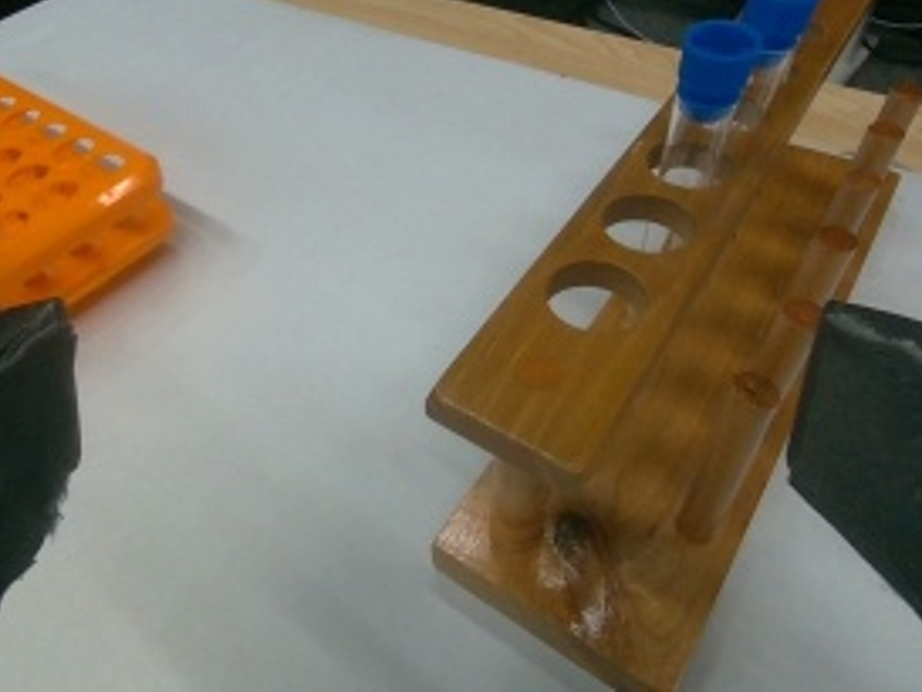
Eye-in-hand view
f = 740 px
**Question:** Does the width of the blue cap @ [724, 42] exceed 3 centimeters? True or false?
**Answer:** False

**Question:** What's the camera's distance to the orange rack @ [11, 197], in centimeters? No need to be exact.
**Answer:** 29 centimeters

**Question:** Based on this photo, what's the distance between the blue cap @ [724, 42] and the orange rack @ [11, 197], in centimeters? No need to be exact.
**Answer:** 25 centimeters

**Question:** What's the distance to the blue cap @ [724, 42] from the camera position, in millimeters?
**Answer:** 171 millimeters

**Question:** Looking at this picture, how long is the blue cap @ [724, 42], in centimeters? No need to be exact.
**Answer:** 2 centimeters

